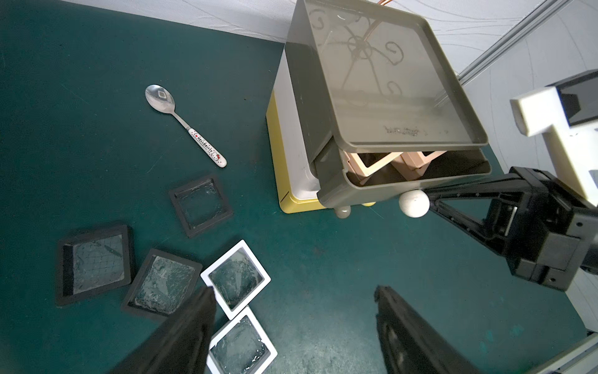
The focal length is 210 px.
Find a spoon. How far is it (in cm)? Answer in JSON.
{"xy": [158, 96], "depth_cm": 34.3}
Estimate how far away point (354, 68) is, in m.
0.214
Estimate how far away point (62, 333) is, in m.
0.231
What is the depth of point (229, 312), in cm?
27.0
